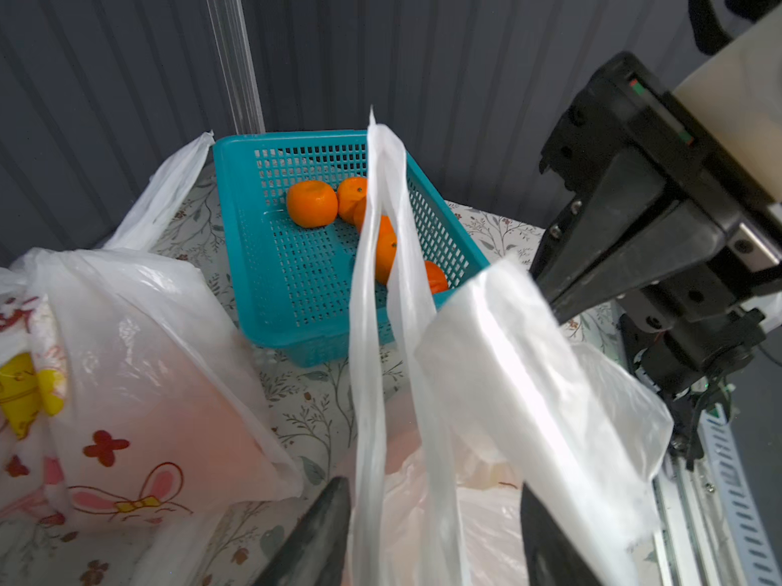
Q: Should the robot move its gripper left or right to get away from the teal basket located at (291, 264)?
A: right
Q: To get to the bag located at (110, 429), does the teal basket located at (291, 264) need to travel up or down in the frame?
A: down
Q: Which horizontal direction in the frame should the gripper slide to get away from the bag located at (110, 429)?
A: right
Q: hey, quick one: if someone slid the bag located at (110, 429) over to the teal basket located at (291, 264), would it be getting closer to the camera or farther from it?
A: farther
